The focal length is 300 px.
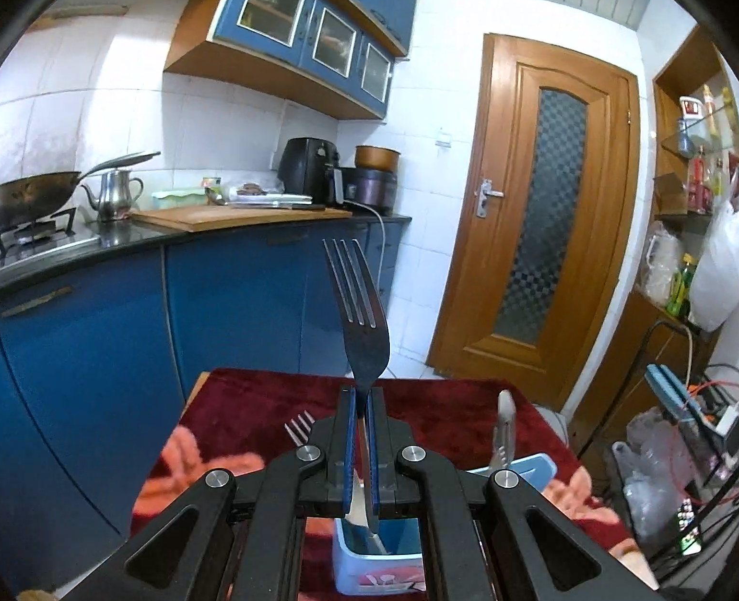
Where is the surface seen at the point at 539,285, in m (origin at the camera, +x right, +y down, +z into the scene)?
(0.808, -0.079, 1.244)

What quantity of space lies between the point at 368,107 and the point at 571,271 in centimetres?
123.3

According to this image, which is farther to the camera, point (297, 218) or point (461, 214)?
point (461, 214)

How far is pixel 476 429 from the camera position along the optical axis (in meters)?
0.384

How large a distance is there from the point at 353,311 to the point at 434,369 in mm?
1526

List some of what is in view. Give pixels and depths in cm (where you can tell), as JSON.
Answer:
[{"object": "light blue utensil box", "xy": [371, 572], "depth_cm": 13.3}, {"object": "wooden door", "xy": [538, 220], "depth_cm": 116.3}, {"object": "metal fork", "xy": [358, 301]}]

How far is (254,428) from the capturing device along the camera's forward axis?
324 millimetres

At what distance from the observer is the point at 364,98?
1.161 m

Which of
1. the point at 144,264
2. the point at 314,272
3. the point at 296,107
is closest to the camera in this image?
the point at 144,264

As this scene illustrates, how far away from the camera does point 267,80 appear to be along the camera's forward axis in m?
0.858

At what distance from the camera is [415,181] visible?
143.1 centimetres

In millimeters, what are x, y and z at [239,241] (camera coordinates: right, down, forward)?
(-299, -139, 632)

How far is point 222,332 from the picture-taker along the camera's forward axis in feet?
2.158

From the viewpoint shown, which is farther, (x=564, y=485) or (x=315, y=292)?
(x=315, y=292)

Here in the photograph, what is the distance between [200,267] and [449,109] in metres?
1.358

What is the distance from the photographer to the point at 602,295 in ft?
3.634

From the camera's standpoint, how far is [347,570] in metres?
0.136

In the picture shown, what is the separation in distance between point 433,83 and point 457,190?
616 millimetres
